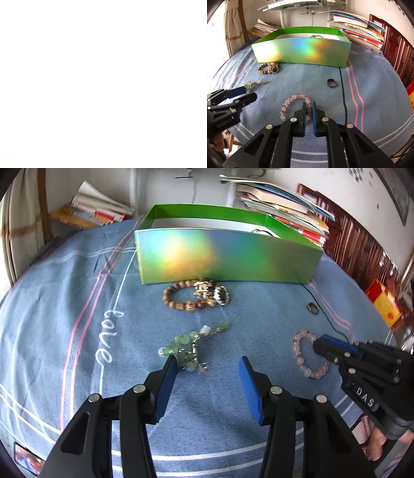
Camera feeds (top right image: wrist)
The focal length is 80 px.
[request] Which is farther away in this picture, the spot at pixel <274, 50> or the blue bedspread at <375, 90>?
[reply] spot at pixel <274, 50>
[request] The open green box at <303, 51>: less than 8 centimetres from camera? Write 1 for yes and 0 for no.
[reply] 0
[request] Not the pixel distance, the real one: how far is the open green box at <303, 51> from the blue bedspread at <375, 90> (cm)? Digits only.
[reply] 20.1
